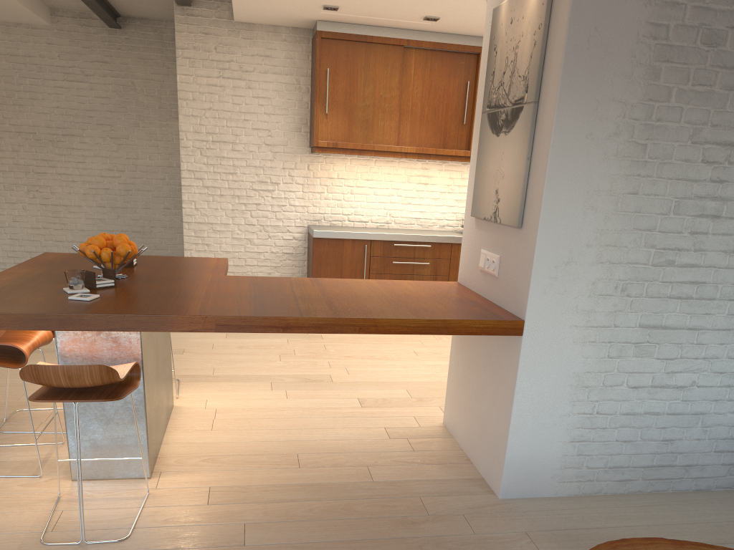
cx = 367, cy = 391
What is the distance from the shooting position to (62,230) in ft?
25.8

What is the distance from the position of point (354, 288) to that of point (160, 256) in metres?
1.46

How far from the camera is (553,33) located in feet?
8.37

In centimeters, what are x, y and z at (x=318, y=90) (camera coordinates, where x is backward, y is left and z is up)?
(-601, 47, 290)

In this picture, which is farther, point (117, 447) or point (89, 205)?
point (89, 205)

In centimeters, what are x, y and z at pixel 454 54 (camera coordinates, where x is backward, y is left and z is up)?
(-618, -87, 334)

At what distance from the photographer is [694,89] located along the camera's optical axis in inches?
103

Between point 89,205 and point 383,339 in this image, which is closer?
point 383,339

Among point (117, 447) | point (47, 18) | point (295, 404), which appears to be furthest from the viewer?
point (47, 18)

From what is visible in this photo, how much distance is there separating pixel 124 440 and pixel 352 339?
10.3ft

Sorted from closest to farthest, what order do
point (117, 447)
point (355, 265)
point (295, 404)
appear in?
point (117, 447), point (295, 404), point (355, 265)

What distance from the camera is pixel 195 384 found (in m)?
4.48

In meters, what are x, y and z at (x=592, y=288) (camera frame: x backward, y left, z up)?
(-2.84, -1.03, 0.47)

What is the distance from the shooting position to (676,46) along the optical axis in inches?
100

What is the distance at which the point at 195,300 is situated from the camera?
285 cm

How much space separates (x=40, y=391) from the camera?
8.42ft

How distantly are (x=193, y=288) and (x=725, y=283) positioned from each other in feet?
8.41

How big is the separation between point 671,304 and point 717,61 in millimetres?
1017

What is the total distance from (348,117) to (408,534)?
4.78 m

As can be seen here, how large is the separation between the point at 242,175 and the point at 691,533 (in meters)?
5.47

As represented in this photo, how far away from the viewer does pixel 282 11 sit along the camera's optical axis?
5574 mm

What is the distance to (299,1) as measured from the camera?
520 centimetres

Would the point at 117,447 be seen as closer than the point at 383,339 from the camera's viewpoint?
Yes
